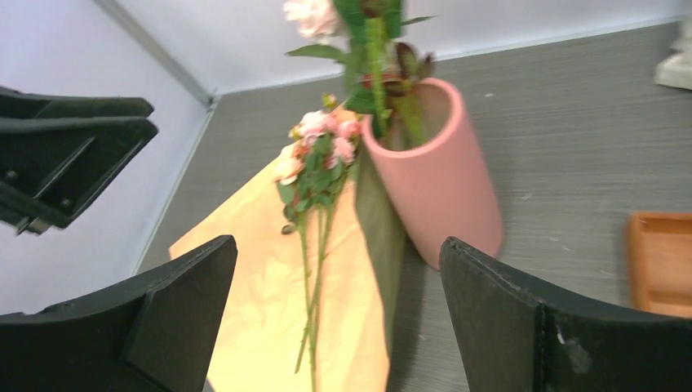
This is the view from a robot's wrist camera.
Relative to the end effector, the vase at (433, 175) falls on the right.
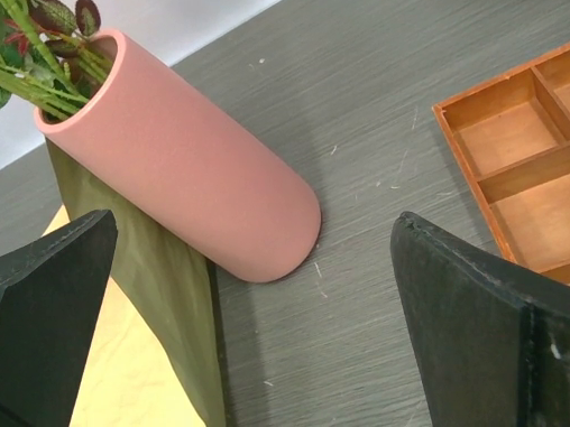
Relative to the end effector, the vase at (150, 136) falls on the left.
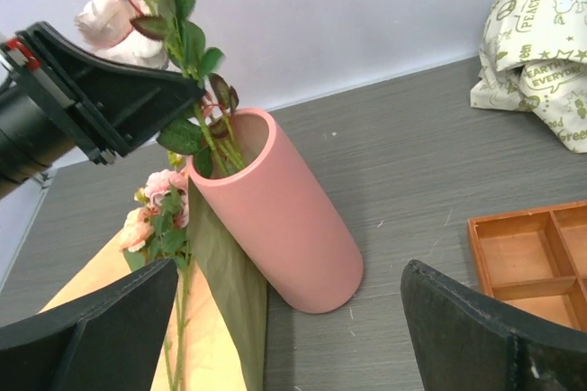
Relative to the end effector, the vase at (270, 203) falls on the left.
